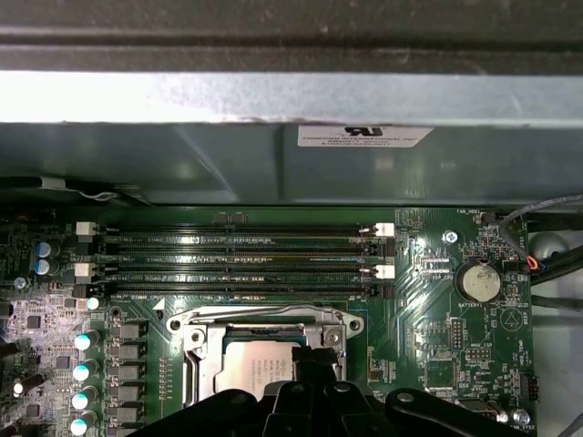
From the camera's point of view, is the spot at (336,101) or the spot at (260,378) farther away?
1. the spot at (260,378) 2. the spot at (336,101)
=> 1. the spot at (260,378)
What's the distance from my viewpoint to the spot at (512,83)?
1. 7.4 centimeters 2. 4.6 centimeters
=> 2. 4.6 centimeters
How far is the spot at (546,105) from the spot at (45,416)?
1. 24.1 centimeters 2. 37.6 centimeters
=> 1. 24.1 centimeters
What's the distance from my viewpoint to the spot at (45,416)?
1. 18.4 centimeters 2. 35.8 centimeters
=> 1. 18.4 centimeters
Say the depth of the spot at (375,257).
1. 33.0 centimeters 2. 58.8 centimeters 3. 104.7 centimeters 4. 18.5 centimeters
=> 4. 18.5 centimeters
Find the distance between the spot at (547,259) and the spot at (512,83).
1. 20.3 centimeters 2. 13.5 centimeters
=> 1. 20.3 centimeters
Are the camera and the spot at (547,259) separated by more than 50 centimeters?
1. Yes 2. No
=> 2. No
